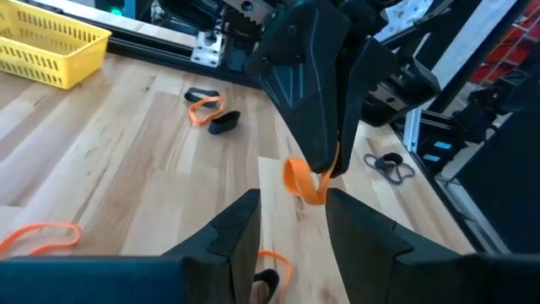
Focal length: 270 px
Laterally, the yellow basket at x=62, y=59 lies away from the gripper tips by 27.1 centimetres left.
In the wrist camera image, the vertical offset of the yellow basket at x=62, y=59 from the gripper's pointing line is 5.1 centimetres up.
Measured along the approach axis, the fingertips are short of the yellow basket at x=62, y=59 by 25.9 centimetres.
